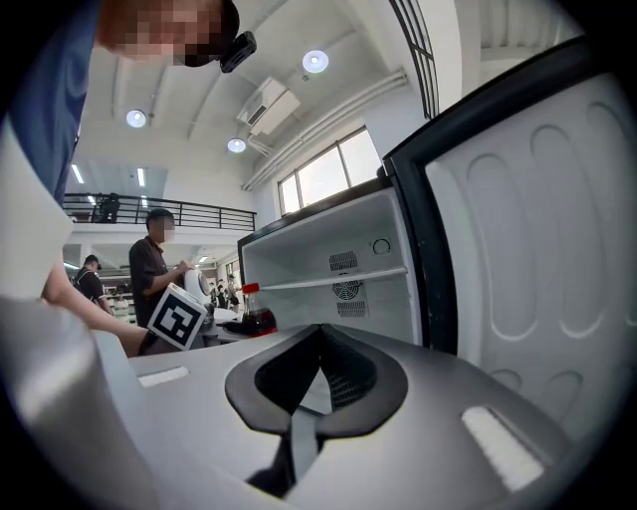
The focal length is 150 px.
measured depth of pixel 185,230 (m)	3.5
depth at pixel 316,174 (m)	4.2
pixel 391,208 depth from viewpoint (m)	0.2
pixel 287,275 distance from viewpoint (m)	0.5
